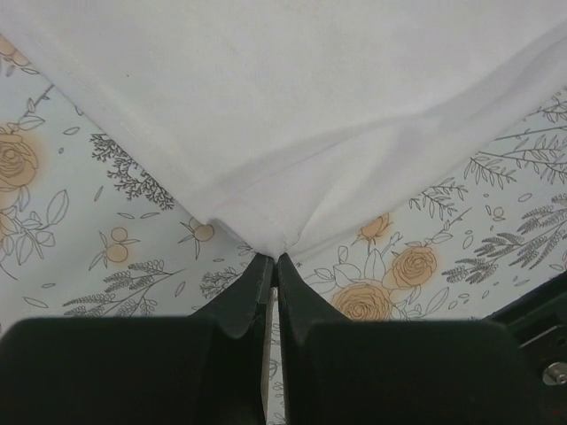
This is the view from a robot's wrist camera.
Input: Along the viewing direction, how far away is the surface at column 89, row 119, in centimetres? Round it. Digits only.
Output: 16
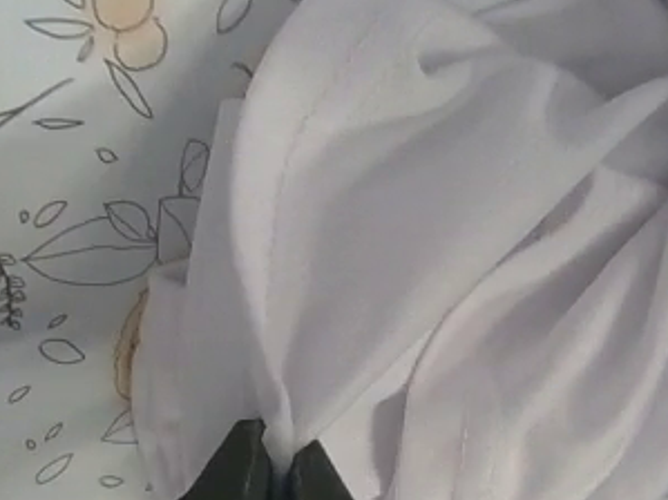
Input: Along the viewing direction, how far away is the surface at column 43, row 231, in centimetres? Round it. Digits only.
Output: 15
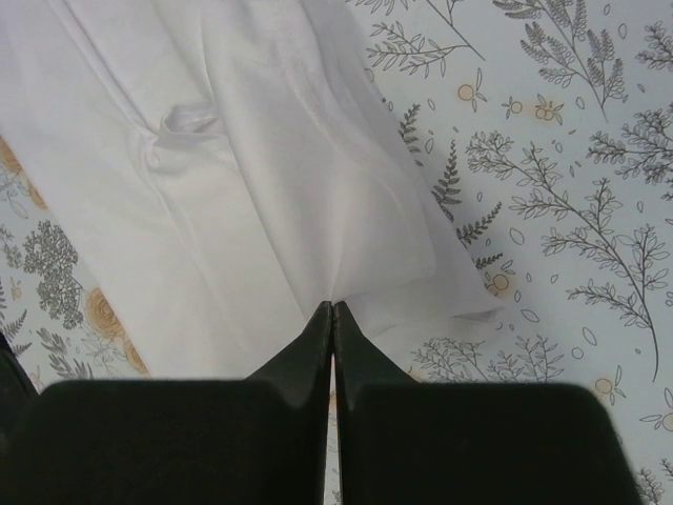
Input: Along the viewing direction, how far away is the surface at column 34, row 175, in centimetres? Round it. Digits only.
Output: 31
